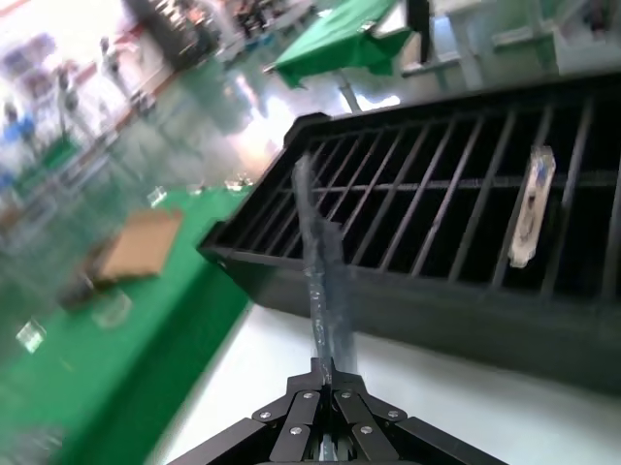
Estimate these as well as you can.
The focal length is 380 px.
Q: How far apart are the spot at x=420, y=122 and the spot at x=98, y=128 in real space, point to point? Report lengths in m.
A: 7.239 m
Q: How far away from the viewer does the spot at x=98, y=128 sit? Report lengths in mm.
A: 6523 mm
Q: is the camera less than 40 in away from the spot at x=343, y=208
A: yep
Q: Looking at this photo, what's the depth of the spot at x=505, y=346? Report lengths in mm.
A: 366 mm
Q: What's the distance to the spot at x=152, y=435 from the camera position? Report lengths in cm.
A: 79.4 cm
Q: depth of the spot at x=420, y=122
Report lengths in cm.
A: 56.5 cm
